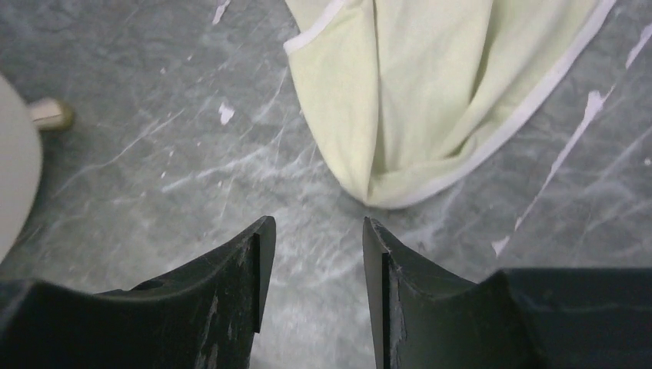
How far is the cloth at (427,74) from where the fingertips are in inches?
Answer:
roughly 3.9 in
